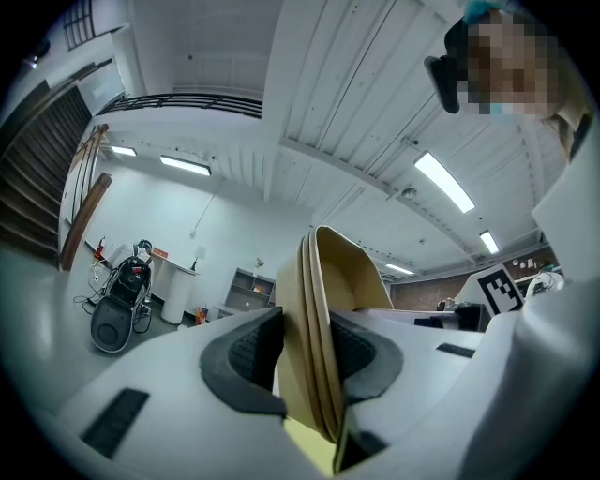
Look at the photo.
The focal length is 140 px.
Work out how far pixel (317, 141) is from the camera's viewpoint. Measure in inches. 59.6 in
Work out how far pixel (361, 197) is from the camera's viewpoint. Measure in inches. 85.0 in
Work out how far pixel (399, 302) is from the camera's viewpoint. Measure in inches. 167.5 in
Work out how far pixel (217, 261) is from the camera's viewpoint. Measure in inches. 79.7 in
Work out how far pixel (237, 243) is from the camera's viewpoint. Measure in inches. 86.6 in
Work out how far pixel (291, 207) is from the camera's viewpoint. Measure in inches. 106.0 in
